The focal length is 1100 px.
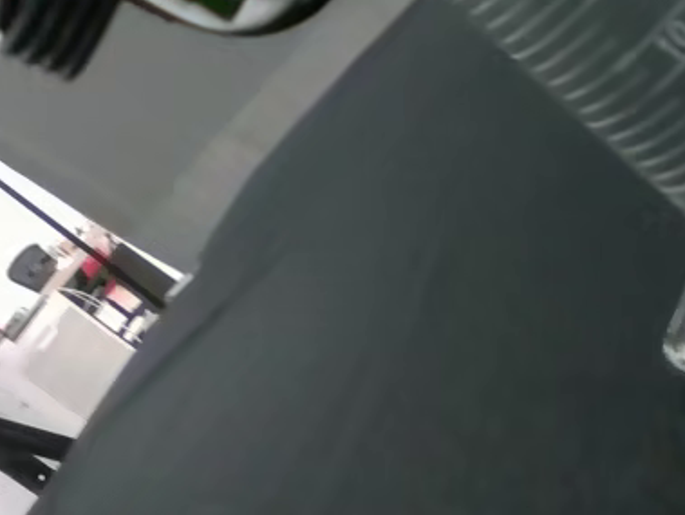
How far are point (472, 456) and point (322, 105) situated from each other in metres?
0.666

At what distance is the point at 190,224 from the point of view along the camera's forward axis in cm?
233.0

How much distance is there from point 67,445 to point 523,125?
1.794 ft

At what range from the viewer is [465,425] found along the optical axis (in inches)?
9.39

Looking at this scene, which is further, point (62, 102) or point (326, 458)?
point (62, 102)

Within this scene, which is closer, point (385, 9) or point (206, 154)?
point (385, 9)

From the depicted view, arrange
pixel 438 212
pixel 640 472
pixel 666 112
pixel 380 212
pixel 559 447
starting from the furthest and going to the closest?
pixel 380 212
pixel 438 212
pixel 559 447
pixel 640 472
pixel 666 112

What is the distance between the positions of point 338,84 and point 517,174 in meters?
0.564

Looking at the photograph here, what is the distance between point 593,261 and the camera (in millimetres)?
242

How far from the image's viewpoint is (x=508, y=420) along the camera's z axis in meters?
0.222

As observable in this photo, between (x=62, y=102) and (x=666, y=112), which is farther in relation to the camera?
(x=62, y=102)

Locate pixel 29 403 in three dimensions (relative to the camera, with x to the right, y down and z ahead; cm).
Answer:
(-75.8, 35.5, 263.8)

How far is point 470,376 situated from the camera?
0.835 ft

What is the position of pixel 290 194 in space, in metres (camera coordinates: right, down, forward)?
(-0.033, -0.040, 0.698)

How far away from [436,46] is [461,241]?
0.988 ft

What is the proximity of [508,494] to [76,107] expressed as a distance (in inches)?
81.51

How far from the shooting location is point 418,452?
249mm

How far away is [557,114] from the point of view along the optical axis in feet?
1.112

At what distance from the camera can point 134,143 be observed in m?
2.204

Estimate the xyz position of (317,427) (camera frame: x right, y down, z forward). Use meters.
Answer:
(-0.007, 0.051, 0.325)

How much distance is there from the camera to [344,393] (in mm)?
325

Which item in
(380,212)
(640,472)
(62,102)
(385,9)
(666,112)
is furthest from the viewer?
(62,102)
